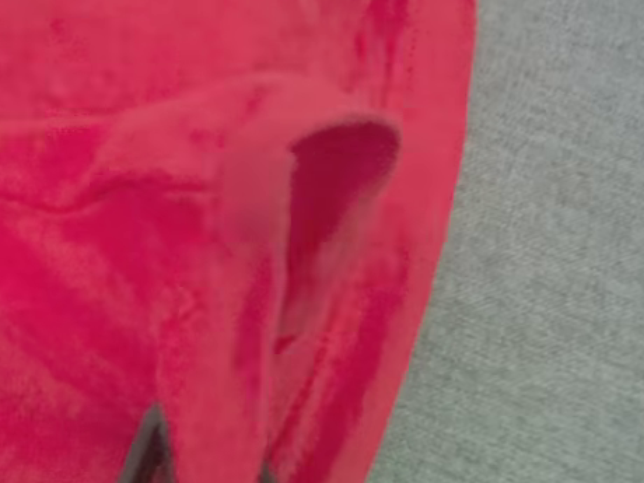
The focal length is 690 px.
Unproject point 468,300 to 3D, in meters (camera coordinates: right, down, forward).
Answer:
(0.029, 0.012, 0.148)

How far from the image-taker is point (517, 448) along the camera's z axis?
0.137 m

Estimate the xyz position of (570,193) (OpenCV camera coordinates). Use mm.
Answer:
(53, -10, 165)

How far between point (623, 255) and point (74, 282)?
0.376ft

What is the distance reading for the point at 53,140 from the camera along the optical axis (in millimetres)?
125

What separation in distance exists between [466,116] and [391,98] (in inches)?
0.68

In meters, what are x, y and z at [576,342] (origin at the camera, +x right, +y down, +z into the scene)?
(0.050, 0.020, 0.149)

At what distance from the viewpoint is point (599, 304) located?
154 millimetres

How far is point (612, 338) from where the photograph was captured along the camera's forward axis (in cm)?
15.1

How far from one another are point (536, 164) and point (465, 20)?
3.6cm

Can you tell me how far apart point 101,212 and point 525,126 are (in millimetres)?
101

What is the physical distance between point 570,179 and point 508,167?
1.4 cm

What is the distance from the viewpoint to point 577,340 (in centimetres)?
14.9

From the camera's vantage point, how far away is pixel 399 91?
0.513 feet

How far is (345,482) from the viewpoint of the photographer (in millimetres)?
122

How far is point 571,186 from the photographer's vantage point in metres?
0.166

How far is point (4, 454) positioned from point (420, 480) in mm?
75

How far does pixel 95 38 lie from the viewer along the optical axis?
0.458 ft
